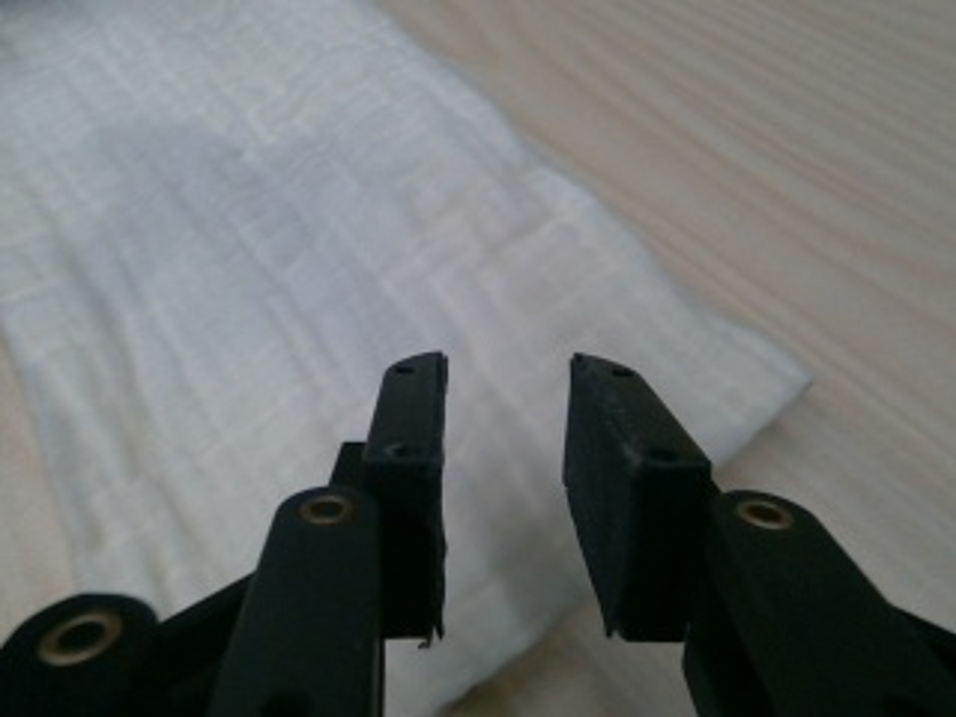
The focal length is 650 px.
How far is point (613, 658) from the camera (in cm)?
12.2
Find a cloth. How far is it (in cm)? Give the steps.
Position in the image: (261, 243)
Edges: (58, 494), (430, 57)
Size in pixels = sqrt((430 - 58)**2 + (494 - 57)**2) = 574 px
Physical size ~ 16.1 cm
Distance = focal length * physical size / size in pixels = 650 * 16.1 / 574 = 18.2 cm
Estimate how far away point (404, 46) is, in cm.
20.9
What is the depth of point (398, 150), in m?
0.19
